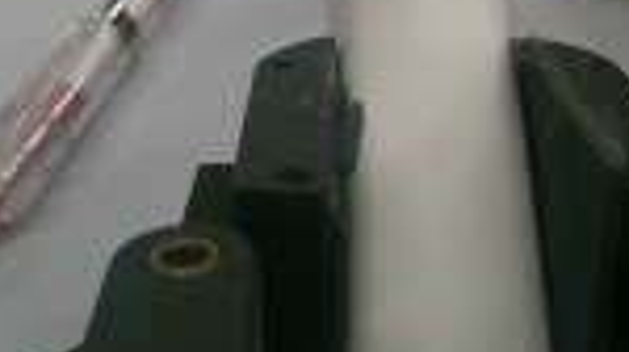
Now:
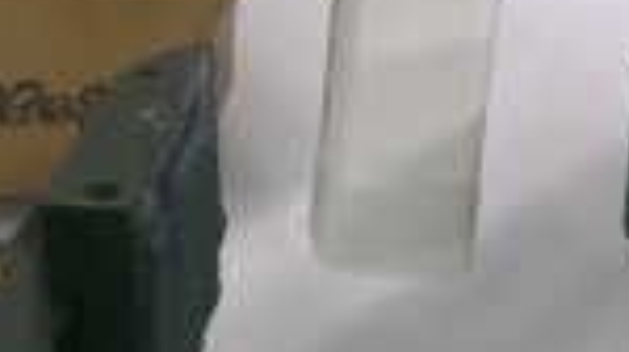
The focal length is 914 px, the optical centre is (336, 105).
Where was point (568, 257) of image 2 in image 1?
out of view
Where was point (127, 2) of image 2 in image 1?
out of view
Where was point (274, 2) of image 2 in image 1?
out of view
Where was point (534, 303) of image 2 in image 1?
out of view
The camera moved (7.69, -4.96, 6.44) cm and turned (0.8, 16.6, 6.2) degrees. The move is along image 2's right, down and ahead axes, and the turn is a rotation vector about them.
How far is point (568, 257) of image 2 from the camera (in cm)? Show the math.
Match in image 1: out of view, so can't triangulate
Estimated depth: about 22.0 cm
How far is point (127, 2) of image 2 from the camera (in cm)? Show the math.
Match in image 1: out of view, so can't triangulate
Estimated depth: about 15.5 cm
